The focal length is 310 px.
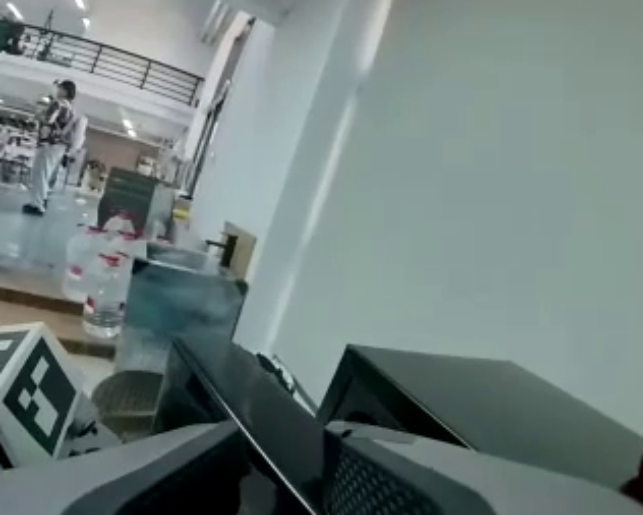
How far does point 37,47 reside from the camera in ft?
11.381

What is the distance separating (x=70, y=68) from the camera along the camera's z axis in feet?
12.405

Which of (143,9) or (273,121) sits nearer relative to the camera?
(273,121)

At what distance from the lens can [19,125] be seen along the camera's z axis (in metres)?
3.473

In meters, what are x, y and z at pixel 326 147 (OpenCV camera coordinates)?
(0.029, -0.490, 1.341)

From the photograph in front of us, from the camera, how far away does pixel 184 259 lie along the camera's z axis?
1357 millimetres

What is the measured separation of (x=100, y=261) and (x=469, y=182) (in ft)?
5.939

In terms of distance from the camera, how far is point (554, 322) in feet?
1.839

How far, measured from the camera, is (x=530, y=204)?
65.6cm

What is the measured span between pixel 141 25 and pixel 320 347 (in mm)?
6630

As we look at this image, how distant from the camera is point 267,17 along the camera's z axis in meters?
2.029

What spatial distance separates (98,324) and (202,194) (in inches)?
65.28

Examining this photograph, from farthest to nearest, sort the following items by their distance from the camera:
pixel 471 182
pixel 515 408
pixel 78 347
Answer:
pixel 78 347 → pixel 471 182 → pixel 515 408

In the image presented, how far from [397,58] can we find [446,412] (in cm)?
137.0

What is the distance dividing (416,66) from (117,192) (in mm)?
2251

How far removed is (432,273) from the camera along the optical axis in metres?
0.843

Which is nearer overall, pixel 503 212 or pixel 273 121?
pixel 503 212

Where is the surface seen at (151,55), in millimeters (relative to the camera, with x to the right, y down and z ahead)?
(-3077, -3875, 4709)

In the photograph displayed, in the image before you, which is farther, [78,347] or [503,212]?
[78,347]

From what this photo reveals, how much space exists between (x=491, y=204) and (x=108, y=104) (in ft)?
21.096

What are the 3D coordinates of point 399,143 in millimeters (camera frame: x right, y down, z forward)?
(282, -403, 1062)

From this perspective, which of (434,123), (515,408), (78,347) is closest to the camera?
(515,408)

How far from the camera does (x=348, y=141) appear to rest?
1.321 metres
